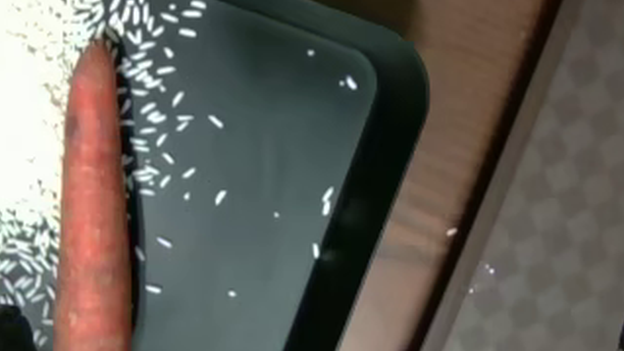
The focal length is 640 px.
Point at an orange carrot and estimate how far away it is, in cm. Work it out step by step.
Pixel: (95, 271)
Edges: (62, 221), (126, 224)
Apparent span = sqrt((126 - 62)**2 + (224 - 221)**2) = 64 px
True span ~ 2.2 cm
Depth = focal length * true span / apparent span = 640 * 2.2 / 64 = 22.0 cm
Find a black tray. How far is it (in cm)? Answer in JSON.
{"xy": [312, 140], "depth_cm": 25.5}
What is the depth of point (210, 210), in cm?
25.4
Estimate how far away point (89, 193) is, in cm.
22.8
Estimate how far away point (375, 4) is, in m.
0.253
